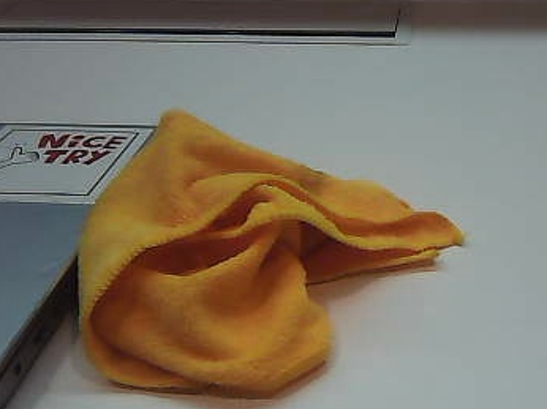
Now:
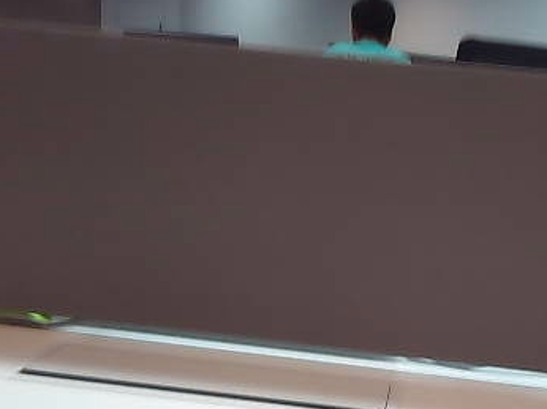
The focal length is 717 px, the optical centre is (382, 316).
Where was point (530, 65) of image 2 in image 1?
out of view
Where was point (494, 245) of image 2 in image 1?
out of view
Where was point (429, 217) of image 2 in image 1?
out of view
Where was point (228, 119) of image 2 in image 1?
out of view
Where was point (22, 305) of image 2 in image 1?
out of view
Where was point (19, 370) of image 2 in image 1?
out of view
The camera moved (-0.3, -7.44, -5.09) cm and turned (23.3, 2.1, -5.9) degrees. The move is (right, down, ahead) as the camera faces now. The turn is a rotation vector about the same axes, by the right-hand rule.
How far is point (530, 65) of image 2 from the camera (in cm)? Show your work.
Match in image 1: out of view, so can't triangulate
Estimated depth ≈ 143.5 cm
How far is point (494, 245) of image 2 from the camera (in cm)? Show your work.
Match in image 1: out of view, so can't triangulate
Estimated depth ≈ 76.8 cm
